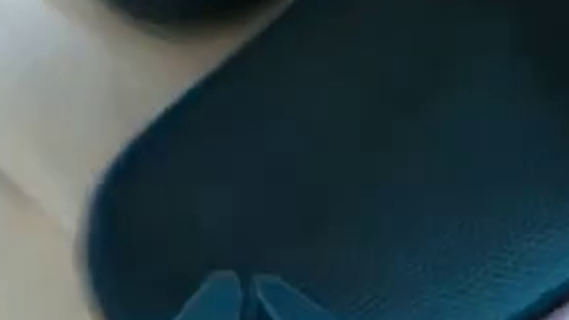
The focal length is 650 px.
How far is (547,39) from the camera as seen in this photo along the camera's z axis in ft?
0.424

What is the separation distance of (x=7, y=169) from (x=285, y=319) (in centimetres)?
11.3

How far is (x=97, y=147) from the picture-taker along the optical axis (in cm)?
16.7

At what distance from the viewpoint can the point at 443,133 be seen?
125 mm

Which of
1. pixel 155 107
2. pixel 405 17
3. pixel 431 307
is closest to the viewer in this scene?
pixel 431 307

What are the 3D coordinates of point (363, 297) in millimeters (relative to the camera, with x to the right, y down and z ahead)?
(13, 24, 116)

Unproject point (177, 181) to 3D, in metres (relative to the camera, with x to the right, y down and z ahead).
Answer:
(-0.021, 0.004, 0.128)

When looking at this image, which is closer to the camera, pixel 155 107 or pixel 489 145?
pixel 489 145

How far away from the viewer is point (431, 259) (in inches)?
4.59

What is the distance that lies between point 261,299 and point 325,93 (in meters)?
0.051

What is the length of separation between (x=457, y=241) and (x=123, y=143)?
88 millimetres

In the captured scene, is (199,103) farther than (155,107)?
No

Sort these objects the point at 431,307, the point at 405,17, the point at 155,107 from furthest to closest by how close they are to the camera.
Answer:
1. the point at 155,107
2. the point at 405,17
3. the point at 431,307

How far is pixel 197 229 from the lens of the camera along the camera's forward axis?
0.408 ft

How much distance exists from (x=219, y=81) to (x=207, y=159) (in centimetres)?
1.7

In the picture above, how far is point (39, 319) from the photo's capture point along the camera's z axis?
153 mm

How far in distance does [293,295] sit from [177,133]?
4.9 centimetres

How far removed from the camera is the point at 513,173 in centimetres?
12.0

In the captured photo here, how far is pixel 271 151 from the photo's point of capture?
0.129 meters

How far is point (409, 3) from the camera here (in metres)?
0.136

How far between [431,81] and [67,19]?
10.7cm

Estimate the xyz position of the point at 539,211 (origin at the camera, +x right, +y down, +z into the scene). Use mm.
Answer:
(43, 9, 117)

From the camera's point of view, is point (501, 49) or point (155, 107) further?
point (155, 107)
